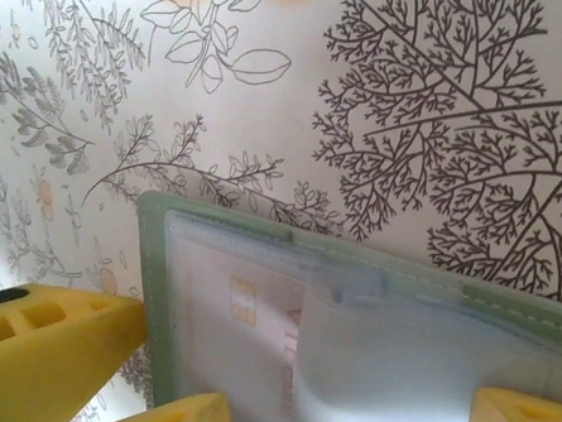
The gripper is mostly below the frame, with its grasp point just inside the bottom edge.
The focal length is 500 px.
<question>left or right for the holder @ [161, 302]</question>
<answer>I'd say left.</answer>
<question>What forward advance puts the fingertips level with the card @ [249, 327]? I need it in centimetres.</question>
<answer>That'd be 3.4 cm.</answer>
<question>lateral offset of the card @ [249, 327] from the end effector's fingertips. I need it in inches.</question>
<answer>It's 1.0 in left.</answer>
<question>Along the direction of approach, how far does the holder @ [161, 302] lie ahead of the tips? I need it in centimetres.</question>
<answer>Something like 5.7 cm.</answer>
